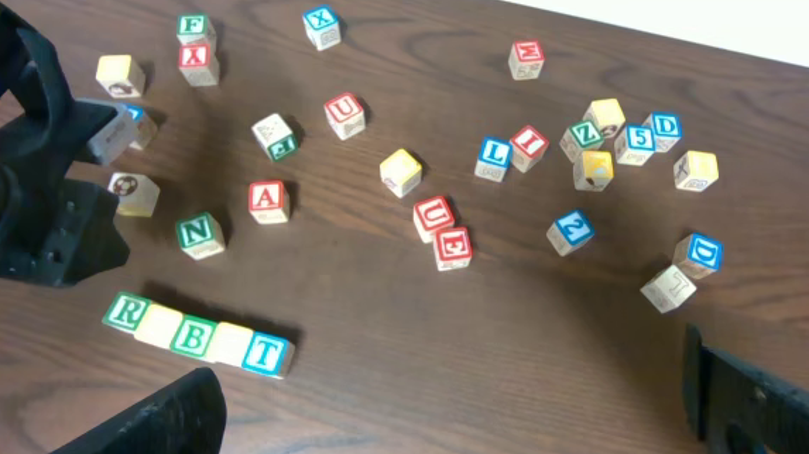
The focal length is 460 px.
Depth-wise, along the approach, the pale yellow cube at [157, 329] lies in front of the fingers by 232 mm.
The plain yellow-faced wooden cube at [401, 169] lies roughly 365 mm from the fingertips.
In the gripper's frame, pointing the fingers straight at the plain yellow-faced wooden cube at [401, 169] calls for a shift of 43 mm to the left and 58 mm down.
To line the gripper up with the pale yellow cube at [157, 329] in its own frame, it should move 236 mm to the left and 155 mm down.
